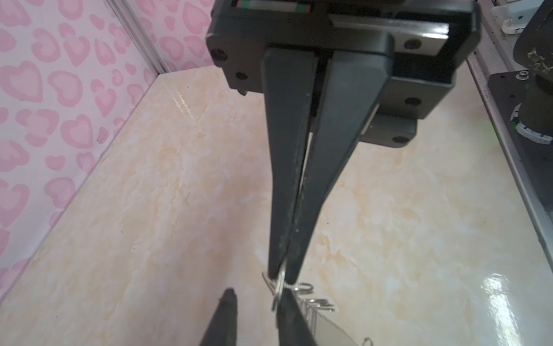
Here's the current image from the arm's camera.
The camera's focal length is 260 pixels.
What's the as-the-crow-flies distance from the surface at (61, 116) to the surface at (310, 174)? Around 634 mm.
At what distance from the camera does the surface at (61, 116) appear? Roughly 513 mm from the viewpoint.
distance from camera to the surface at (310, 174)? The depth is 94 mm.
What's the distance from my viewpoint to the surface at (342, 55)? The camera is 93 mm from the surface at (342, 55).
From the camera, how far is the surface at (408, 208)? Looks like 337 mm.
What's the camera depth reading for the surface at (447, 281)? Roughly 287 mm from the viewpoint.
